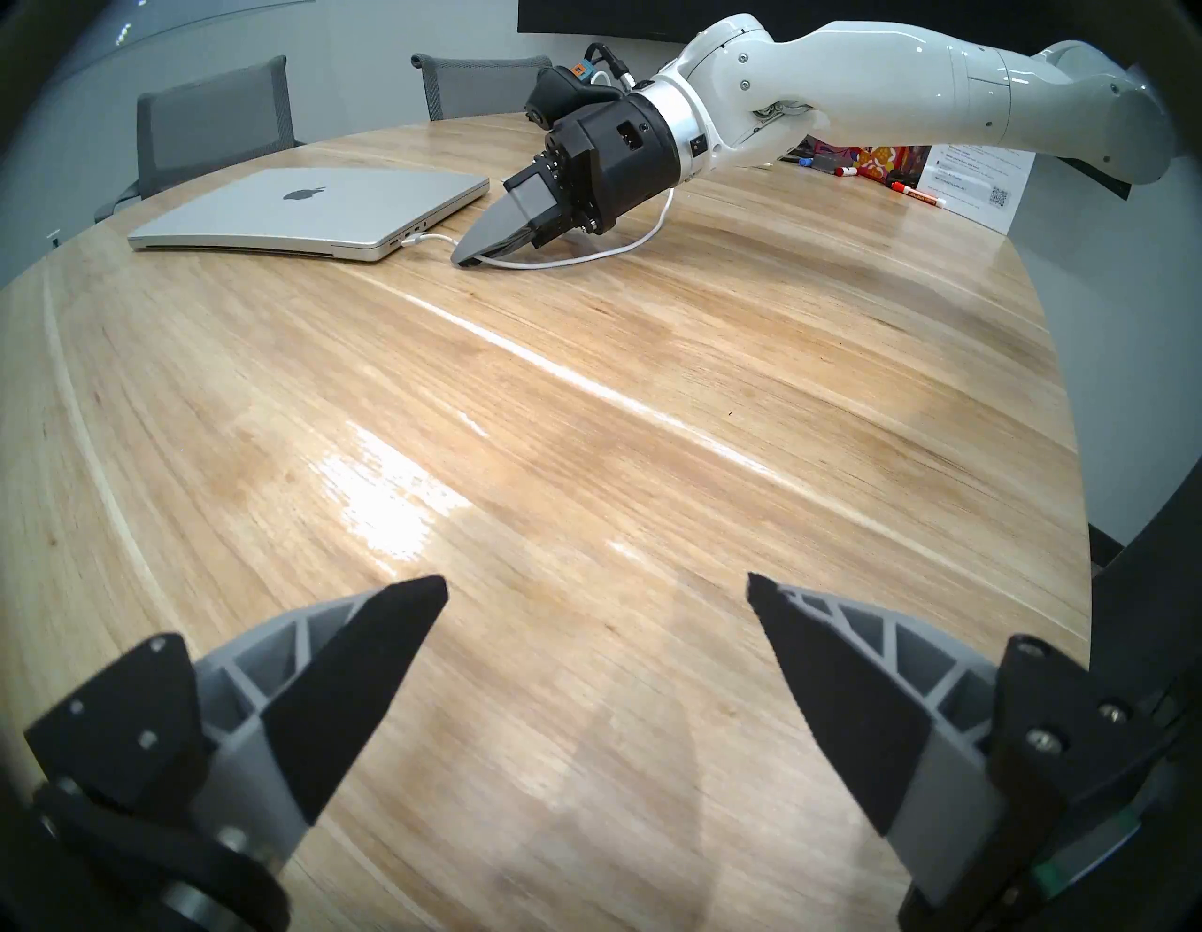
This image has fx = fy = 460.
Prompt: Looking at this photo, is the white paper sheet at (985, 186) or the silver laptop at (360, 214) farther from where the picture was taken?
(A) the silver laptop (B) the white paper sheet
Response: B

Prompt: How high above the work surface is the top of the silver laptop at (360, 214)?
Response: 0.019 m

